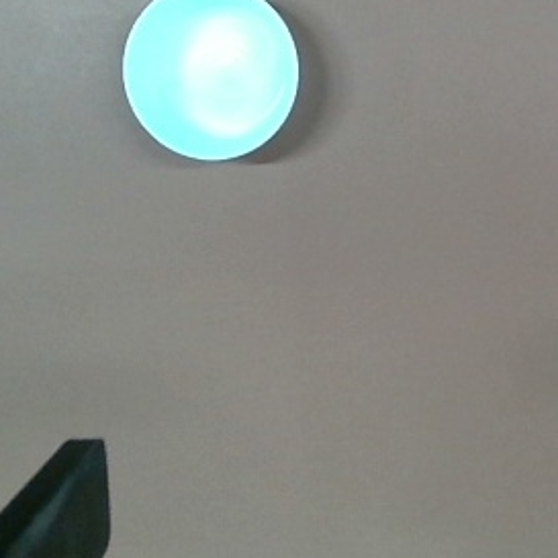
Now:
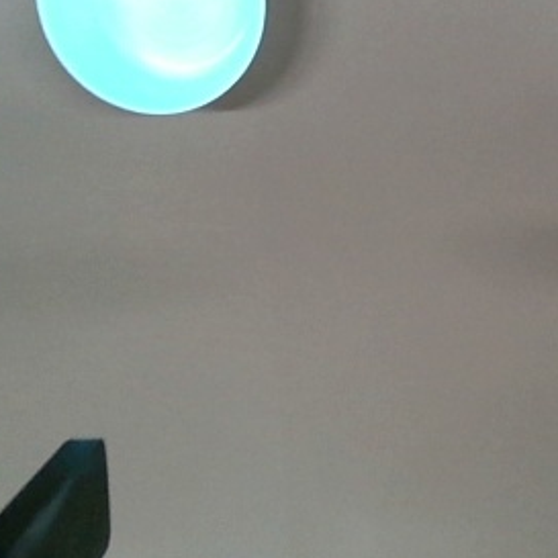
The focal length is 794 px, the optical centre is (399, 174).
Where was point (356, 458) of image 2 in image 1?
[362, 472]
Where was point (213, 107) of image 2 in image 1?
[249, 158]
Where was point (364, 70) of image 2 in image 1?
[373, 131]
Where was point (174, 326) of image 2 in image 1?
[210, 348]
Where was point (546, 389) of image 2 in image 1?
[527, 407]
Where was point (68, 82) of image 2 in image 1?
[136, 141]
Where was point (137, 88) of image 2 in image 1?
[193, 143]
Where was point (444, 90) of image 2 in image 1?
[437, 148]
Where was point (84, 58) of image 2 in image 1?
[154, 117]
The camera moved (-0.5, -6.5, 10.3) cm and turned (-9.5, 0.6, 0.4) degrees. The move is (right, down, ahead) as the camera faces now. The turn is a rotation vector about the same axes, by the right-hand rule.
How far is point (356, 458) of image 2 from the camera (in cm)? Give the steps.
Match in image 1: (362, 472)
Lens distortion: small
Without the rotation = (362, 472) rotated by (9.5, -0.6, -0.4) degrees = (357, 330)
Shift in y = 330 - 458 = -128 px
Pixels from centre = 330 - 174 = 156 px
Depth = (focal length * move down - pixels from centre * move ahead) / shift = (794 * (-6.5) - 156 * 10.3) / (-128) = (-5161 - 1606.8) / (-128) = -6767.8 / (-128) = 52.9 cm
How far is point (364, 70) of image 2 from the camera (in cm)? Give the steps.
Match in image 1: (373, 131)
Lens distortion: small
Without the rotation = (373, 131) rotated by (9.5, -0.6, -0.4) degrees = (363, -3)
Shift in y = -3 - 70 = -73 px
Pixels from centre = -3 - 174 = -177 px
Depth = (focal length * move down - pixels from centre * move ahead) / shift = (794 * (-6.5) - (-177) * 10.3) / (-73) = (-5161 - (-1823.1)) / (-73) = -3337.9 / (-73) = 45.7 cm
